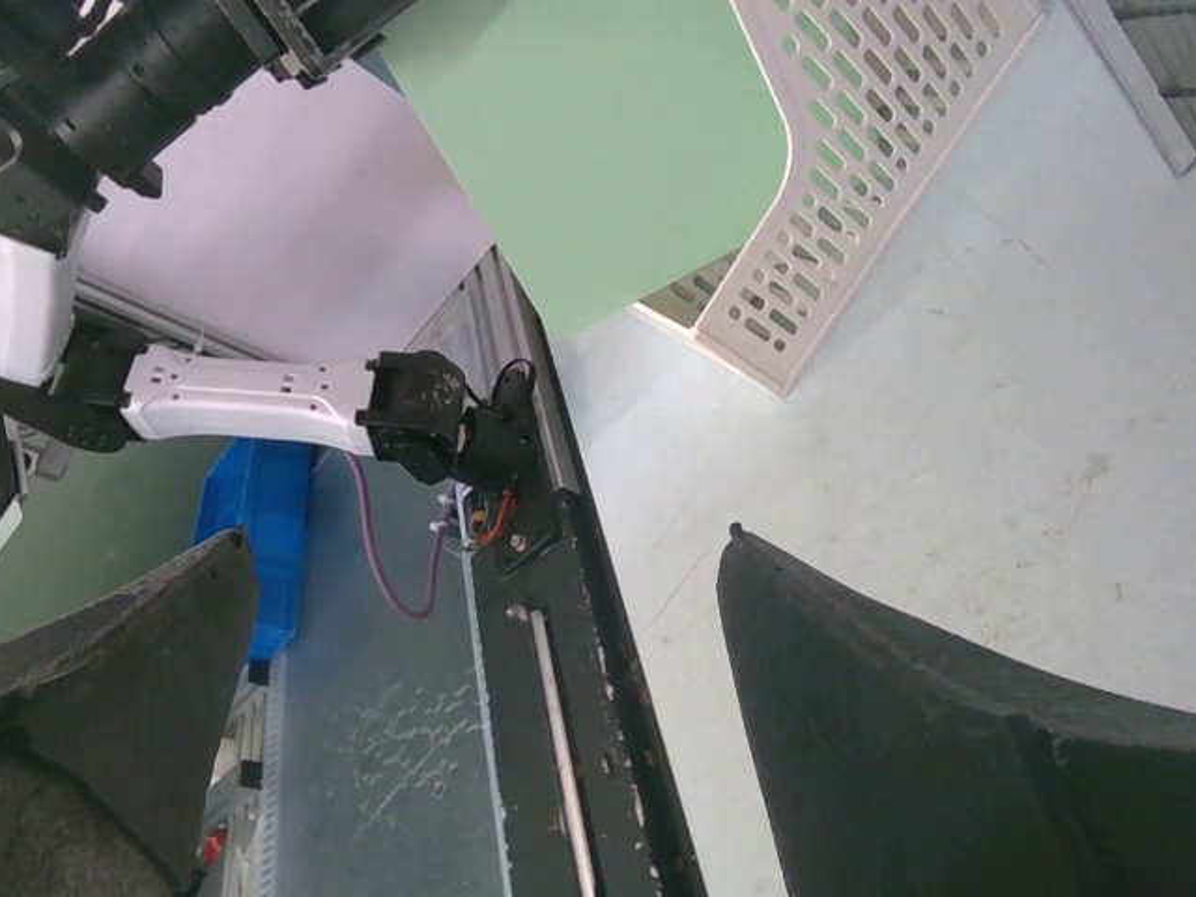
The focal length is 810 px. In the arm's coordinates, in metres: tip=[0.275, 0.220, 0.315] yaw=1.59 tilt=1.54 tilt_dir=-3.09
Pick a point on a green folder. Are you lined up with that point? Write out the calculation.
Green folder: at (550, 150)
Spot straight below the gripper: (1095, 792)
Offset right in the image ≈ -0.089 m
Offset up in the image ≈ 0.347 m
Image right, in the arm's axes = (cos(yaw), sin(yaw)) = (cos(1.59), sin(1.59)) = (-0.019, 1.000)
Image up, in the arm's axes = (-sin(yaw), cos(yaw)) = (-1.000, -0.019)
Move = offset right × image right + offset up × image up = -0.089 × (-0.019, 1.000) + 0.347 × (-1.000, -0.019) = (-0.345, -0.096) m
Goal = tip + move = (0.275, 0.220) + (-0.345, -0.096) = (-0.070, 0.124) m
Length of the move = √((-0.345)² + (-0.096)²) = 0.358 m
Lined up (within 0.02 m)? 0.358 ≥ 0.02, so no
